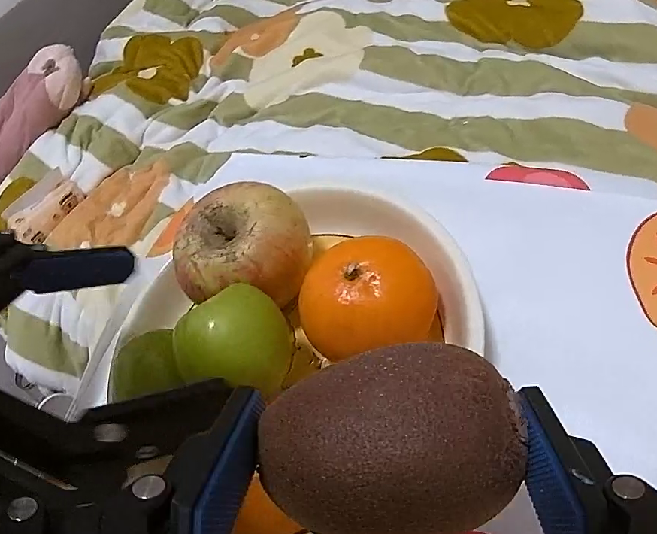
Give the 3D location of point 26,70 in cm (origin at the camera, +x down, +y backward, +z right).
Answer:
(-44.3, -82.0, -70.2)

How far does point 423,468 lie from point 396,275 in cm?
10.9

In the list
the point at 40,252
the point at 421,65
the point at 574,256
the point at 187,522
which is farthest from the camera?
the point at 421,65

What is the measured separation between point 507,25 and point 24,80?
1.001 metres

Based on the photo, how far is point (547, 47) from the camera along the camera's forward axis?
1.985ft

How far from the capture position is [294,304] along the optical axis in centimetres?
24.3

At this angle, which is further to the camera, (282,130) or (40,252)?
(282,130)

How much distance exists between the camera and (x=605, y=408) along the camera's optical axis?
0.169 meters

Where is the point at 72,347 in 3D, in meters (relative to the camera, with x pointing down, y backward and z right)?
(0.126, -0.664, -0.421)

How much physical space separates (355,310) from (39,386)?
0.719 metres

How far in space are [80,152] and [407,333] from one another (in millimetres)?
882

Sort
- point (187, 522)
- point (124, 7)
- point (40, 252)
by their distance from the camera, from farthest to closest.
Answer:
point (124, 7), point (40, 252), point (187, 522)

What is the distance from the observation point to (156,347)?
0.208 meters

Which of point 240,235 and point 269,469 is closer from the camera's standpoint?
point 269,469

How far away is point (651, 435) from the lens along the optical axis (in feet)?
0.502

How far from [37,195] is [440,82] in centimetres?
71.9

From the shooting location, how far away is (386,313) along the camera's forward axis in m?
0.183

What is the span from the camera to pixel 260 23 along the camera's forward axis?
0.956m

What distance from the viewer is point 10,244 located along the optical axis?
178 mm

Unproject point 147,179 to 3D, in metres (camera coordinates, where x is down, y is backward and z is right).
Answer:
(-0.156, -0.778, -0.327)

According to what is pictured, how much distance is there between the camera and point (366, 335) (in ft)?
0.606

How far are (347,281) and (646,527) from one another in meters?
0.147
